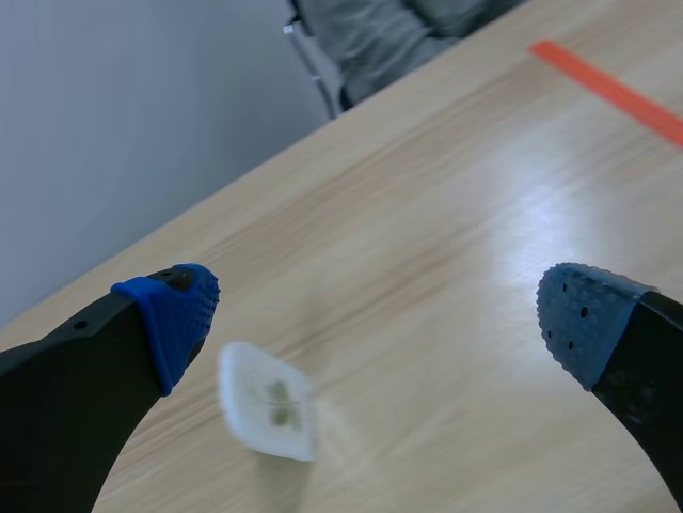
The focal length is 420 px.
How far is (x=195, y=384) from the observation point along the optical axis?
13.78 inches

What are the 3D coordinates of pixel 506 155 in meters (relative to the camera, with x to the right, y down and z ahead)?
(0.133, -0.090, 0.345)

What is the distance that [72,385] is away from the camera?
69 millimetres

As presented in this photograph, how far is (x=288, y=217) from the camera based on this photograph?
401 millimetres

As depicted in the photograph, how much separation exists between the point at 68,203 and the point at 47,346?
2.054ft

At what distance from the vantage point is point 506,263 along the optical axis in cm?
30.2

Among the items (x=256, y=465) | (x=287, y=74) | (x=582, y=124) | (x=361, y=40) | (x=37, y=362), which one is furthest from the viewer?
(x=287, y=74)

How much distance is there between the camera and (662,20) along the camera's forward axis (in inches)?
13.71

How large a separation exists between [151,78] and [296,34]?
8.26 inches

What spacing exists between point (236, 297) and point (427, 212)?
0.184 meters

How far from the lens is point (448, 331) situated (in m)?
0.295

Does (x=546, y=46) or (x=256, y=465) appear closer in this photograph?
(x=256, y=465)

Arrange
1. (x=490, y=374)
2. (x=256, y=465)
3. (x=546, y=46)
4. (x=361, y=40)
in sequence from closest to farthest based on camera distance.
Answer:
(x=490, y=374), (x=256, y=465), (x=546, y=46), (x=361, y=40)

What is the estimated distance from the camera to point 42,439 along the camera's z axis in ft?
0.210

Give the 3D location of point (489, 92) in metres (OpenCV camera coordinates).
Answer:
(0.132, -0.158, 0.383)

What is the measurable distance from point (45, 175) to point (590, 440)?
66.2cm

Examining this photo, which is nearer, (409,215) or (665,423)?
(665,423)

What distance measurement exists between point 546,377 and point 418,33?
0.422 metres

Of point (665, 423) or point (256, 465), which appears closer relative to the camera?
point (665, 423)

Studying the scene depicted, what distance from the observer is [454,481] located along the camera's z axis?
0.823 feet

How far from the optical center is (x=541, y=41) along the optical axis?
0.387 metres

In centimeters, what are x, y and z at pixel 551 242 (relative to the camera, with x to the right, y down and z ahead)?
(14.7, -1.6, 29.8)
